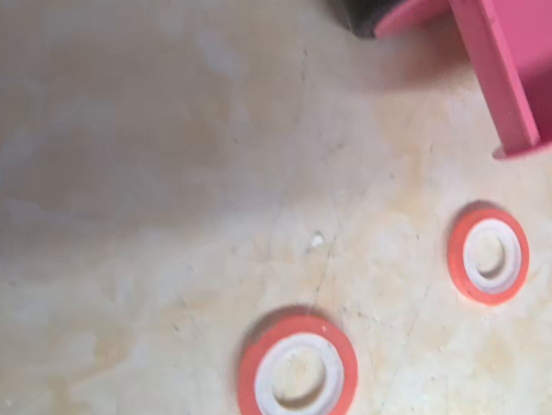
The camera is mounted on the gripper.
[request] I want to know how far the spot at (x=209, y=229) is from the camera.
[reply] 23.2 centimetres
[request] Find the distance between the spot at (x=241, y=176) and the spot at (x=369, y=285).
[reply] 8.0 centimetres
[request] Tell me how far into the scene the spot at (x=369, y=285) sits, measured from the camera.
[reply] 24.1 centimetres
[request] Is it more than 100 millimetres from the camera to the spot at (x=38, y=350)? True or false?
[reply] True
